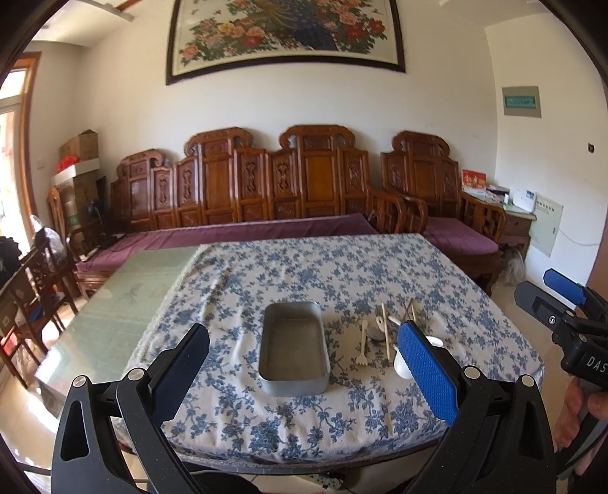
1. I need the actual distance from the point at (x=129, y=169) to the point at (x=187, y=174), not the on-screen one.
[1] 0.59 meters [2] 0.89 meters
1
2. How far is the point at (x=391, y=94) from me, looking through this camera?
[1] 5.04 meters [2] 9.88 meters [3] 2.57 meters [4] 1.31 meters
4
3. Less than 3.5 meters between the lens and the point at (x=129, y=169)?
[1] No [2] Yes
2
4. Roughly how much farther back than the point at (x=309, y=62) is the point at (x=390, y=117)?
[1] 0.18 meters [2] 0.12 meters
1
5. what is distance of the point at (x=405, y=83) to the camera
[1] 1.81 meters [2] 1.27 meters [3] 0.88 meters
2
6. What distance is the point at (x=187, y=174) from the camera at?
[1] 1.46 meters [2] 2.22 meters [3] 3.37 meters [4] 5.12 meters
1
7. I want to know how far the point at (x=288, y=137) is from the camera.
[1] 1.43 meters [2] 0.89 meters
1
